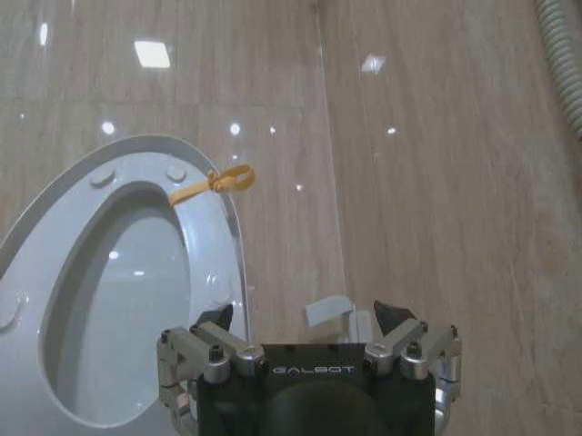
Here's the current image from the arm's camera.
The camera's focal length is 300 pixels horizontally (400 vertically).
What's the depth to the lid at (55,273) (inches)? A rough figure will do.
about 18 in
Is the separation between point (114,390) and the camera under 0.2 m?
no
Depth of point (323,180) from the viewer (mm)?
about 800 mm
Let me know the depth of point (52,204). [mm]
about 518 mm
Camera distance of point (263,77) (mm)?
about 858 mm
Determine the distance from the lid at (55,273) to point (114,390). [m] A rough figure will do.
about 0.17 m
